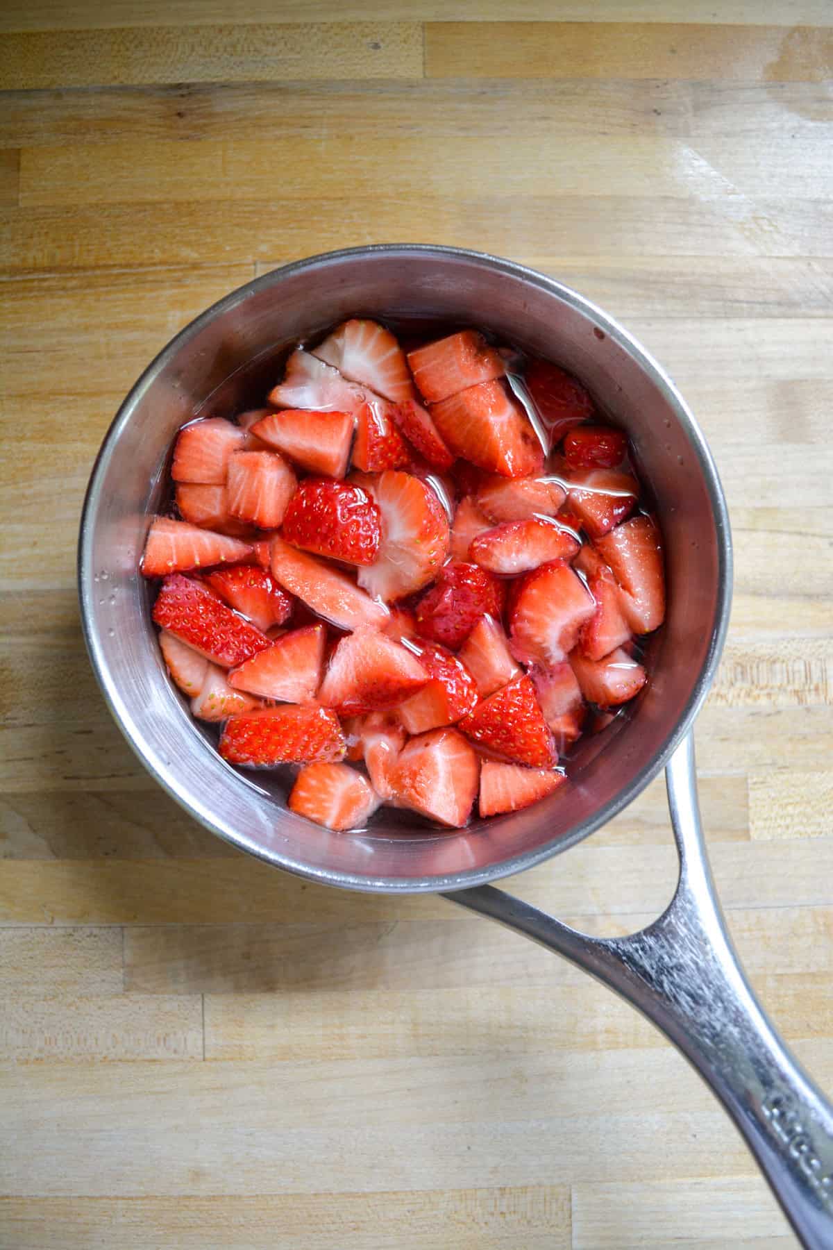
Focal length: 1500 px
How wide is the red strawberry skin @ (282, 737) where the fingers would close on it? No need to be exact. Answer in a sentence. The width of the red strawberry skin @ (282, 737) is 14 millimeters.
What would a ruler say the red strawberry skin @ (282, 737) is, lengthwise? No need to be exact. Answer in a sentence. End to end, the red strawberry skin @ (282, 737) spans about 29 millimeters.
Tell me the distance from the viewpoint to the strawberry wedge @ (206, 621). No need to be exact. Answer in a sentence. The strawberry wedge @ (206, 621) sits 362 millimeters from the camera.
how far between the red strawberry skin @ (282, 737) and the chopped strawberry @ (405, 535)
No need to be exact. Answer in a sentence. The actual distance between the red strawberry skin @ (282, 737) and the chopped strawberry @ (405, 535) is close to 56 millimeters.
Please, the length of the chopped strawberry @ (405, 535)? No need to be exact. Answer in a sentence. At full length, the chopped strawberry @ (405, 535) measures close to 30 millimeters.
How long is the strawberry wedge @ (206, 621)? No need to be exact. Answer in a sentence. The estimated length of the strawberry wedge @ (206, 621) is 27 millimeters.
